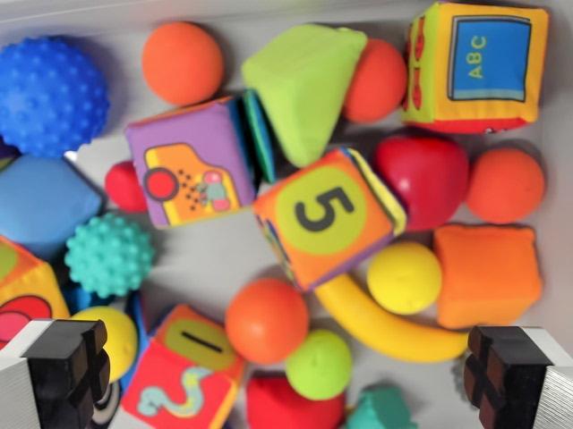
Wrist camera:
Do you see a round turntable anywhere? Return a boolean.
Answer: false
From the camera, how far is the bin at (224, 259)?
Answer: 42.1 cm, roughly.
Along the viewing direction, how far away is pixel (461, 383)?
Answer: Close to 45.7 cm.
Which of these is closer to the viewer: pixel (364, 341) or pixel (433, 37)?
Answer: It's pixel (433, 37).
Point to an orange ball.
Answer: (267, 320)
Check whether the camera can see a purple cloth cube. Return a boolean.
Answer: true
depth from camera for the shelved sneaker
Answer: I'd need a view that shows the shelved sneaker, and this one doesn't.
